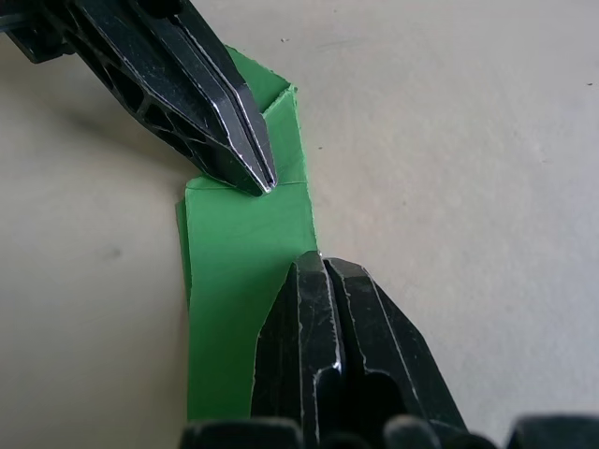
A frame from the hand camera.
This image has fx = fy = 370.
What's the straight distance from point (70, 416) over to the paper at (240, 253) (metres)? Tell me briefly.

Straight-line distance, point (70, 416) to the paper at (240, 253): 0.054m.

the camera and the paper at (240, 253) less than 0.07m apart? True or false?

False.

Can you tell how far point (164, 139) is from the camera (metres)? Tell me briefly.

In camera coordinates, point (164, 139) has a depth of 0.110m.

